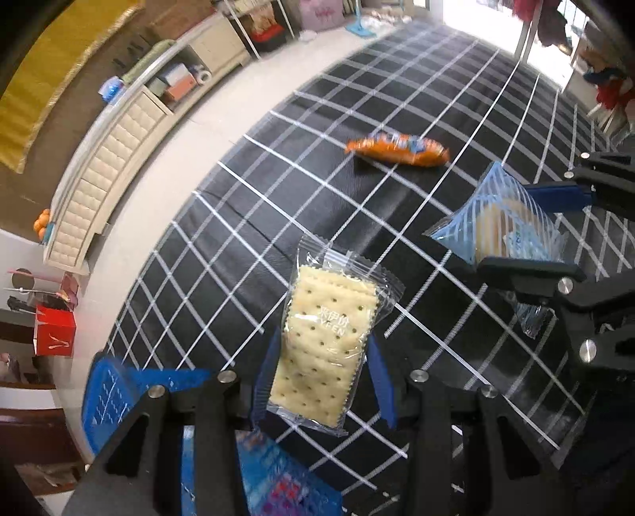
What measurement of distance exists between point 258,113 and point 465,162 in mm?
983

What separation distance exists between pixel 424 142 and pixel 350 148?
0.252ft

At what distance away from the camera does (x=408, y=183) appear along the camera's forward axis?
0.22 meters

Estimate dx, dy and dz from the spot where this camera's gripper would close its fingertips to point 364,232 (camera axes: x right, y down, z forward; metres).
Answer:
(0.041, -0.066, 0.093)

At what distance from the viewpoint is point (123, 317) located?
0.929 ft

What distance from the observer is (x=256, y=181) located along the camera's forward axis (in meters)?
0.27

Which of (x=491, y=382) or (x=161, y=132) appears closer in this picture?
(x=491, y=382)

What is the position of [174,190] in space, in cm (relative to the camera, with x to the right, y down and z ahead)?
(-65.9, -34.0, 91.5)

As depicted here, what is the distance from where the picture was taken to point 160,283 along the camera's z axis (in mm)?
272

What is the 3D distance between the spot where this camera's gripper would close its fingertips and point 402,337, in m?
0.10

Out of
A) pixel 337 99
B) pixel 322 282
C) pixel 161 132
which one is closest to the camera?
pixel 322 282

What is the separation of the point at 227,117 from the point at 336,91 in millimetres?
937

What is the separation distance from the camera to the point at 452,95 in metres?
0.23

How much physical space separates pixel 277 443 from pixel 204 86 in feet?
5.11

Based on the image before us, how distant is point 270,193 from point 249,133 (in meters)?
0.12

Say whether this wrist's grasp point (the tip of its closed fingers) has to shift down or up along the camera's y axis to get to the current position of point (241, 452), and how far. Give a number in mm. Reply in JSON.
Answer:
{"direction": "down", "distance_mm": 114}

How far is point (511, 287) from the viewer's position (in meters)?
0.08

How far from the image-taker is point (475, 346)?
17.7 cm

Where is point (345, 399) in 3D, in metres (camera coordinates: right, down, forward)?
(0.011, 0.060, 0.099)

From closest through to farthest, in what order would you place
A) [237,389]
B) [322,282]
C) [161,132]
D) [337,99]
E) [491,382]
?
[237,389] < [322,282] < [491,382] < [337,99] < [161,132]

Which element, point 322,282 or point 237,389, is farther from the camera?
point 322,282

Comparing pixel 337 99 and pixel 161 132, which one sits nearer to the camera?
pixel 337 99

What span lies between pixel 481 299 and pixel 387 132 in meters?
0.20

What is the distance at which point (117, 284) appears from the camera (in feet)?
3.00

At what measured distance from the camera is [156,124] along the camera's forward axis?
92.9 cm

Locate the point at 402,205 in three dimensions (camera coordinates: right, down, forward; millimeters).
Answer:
(78, -58, 220)

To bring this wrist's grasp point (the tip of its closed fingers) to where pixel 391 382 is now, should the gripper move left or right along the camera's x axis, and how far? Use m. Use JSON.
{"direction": "right", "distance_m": 0.024}
